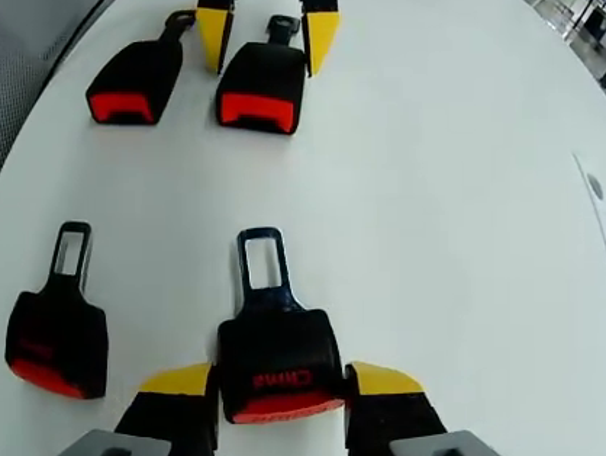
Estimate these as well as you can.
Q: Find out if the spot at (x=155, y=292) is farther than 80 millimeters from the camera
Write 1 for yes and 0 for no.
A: 1
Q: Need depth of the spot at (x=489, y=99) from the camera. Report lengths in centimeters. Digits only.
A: 28.0
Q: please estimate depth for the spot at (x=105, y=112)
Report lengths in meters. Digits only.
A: 0.159
